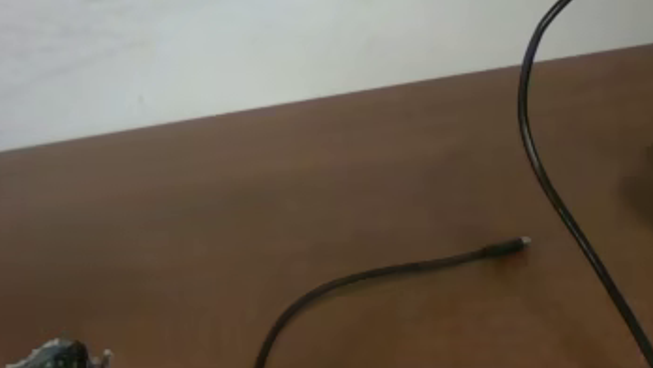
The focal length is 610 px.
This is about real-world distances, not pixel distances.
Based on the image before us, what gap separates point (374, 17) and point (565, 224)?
315 mm

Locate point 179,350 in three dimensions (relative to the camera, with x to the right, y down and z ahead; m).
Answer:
(-0.085, 0.098, 0.375)

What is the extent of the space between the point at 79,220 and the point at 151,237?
0.095 metres

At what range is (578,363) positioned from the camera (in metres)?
0.286

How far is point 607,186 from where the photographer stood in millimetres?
391

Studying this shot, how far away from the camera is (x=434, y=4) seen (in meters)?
0.569

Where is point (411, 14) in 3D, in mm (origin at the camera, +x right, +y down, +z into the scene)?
(83, -164, 577)

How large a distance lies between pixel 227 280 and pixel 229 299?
0.82 inches

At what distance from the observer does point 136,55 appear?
25.65 inches

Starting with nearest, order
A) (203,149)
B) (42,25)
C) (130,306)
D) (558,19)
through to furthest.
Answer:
(130,306) → (558,19) → (203,149) → (42,25)

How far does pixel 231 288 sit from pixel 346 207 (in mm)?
102

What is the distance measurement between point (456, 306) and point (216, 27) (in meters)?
0.403

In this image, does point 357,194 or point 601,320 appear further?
point 357,194

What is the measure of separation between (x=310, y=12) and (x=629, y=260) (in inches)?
15.17

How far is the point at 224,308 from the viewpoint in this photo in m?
0.396

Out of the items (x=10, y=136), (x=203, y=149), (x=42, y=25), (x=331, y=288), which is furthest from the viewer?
(x=10, y=136)

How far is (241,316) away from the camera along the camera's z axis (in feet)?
1.260

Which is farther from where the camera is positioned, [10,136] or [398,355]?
[10,136]

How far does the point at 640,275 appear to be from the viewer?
0.319 m

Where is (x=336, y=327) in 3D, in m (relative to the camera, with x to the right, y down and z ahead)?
(0.007, 0.081, 0.353)

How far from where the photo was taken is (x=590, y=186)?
396mm

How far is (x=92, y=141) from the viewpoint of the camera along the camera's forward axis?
0.698m

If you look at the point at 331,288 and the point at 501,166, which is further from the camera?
the point at 501,166
